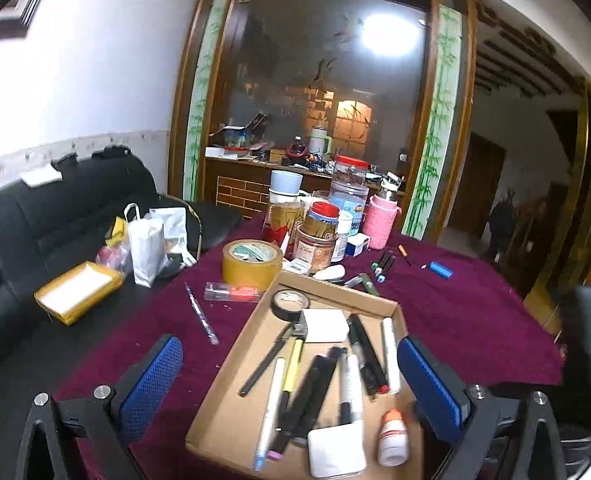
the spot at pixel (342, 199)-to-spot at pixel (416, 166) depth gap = 65.2cm.
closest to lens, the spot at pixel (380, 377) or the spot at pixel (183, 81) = The spot at pixel (380, 377).
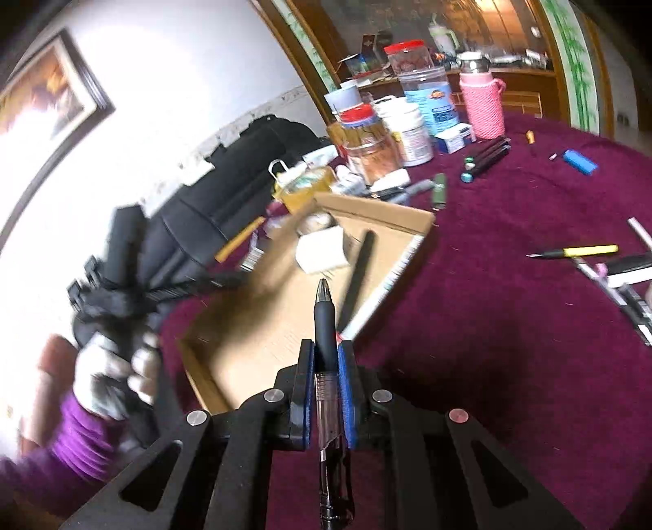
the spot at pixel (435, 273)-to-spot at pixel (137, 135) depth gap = 70.3cm.
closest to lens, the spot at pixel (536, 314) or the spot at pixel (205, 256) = The spot at pixel (536, 314).
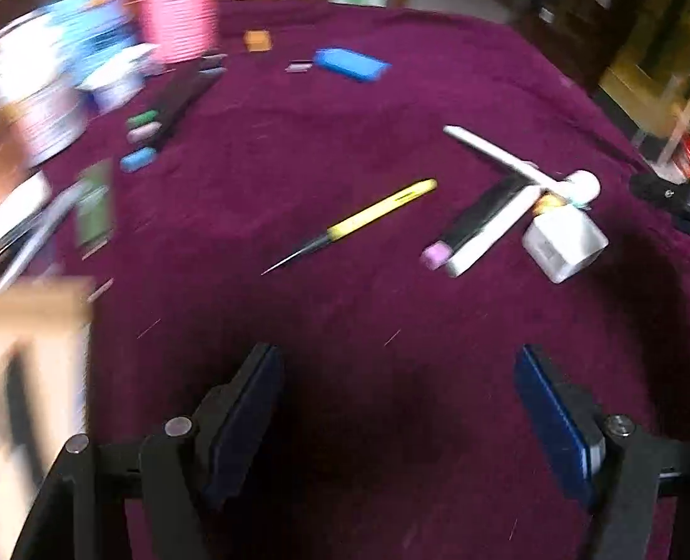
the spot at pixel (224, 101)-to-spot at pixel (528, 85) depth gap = 7.3cm.
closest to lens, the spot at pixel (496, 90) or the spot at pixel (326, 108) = The spot at pixel (326, 108).
